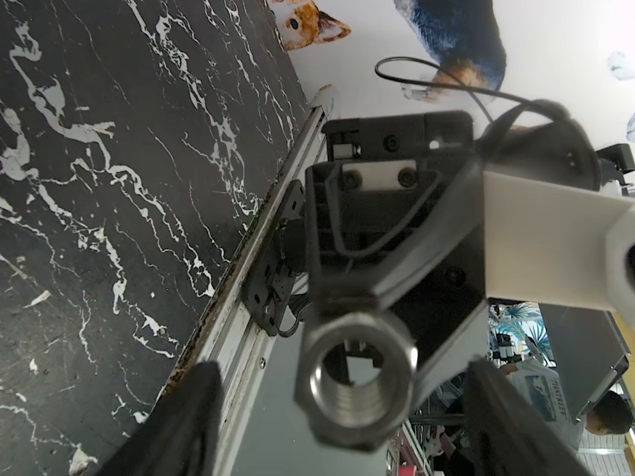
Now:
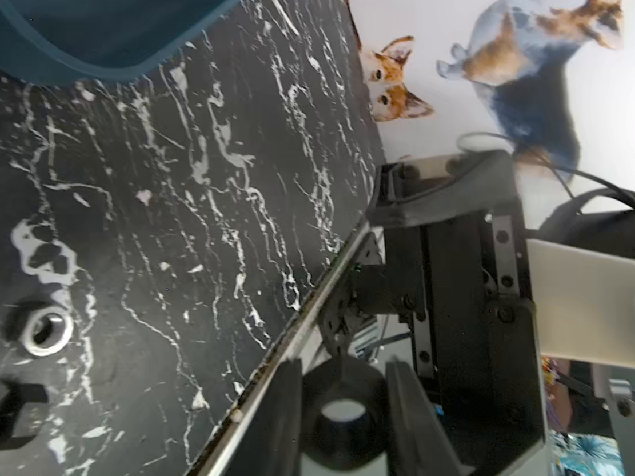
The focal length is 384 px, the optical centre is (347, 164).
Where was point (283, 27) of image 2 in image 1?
out of view
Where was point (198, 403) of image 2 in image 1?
[79, 463]
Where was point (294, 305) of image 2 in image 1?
[207, 291]
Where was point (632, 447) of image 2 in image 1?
[558, 326]
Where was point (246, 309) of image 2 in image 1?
[136, 321]
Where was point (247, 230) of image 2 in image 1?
[120, 222]
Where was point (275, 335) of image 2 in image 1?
[186, 335]
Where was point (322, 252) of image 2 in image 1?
[237, 218]
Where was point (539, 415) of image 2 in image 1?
moved
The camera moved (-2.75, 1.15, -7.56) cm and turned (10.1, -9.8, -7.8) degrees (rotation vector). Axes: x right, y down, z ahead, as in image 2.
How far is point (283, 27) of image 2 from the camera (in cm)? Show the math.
Same point in image 1: out of view, so can't triangulate
Depth ≈ 47.2 cm
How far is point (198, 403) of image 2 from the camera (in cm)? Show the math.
Same point in image 1: (79, 463)
Lens distortion: small, but non-square pixels can throw off triangulation
Depth ≈ 29.4 cm
